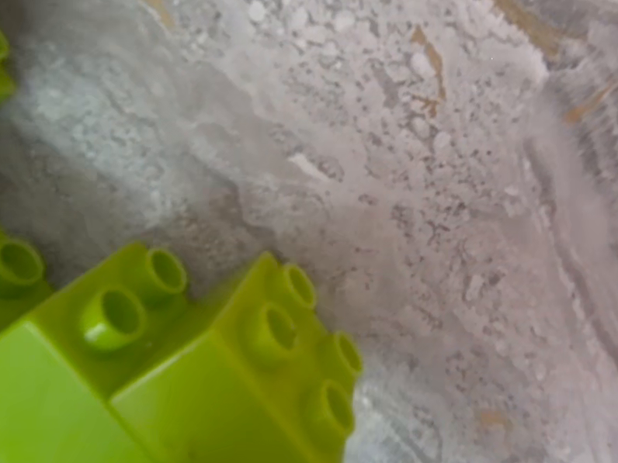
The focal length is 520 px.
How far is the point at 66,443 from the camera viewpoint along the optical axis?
0.282ft

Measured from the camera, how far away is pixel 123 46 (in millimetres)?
106

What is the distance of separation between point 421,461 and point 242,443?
0.06m

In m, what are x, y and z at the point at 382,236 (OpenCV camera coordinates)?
(0.016, 0.001, 0.109)

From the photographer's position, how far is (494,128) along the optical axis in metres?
0.10

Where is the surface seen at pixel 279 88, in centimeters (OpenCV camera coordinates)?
(-0.5, -2.6, 10.3)

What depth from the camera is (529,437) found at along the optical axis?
0.383 feet

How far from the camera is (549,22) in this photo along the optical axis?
91mm

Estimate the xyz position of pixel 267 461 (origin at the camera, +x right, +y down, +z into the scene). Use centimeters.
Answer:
(-0.5, 3.1, 8.3)

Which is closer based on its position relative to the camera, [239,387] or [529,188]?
[239,387]

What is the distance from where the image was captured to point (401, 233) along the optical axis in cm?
10.8

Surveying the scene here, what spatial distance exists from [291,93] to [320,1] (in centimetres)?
1.7

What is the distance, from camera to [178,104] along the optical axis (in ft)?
0.35

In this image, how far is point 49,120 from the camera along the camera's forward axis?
112 mm

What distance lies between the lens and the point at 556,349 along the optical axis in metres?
0.11

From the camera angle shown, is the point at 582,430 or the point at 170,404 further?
the point at 582,430

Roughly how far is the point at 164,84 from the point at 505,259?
0.247 ft

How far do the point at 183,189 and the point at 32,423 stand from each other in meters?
0.04

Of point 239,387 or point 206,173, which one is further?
point 206,173
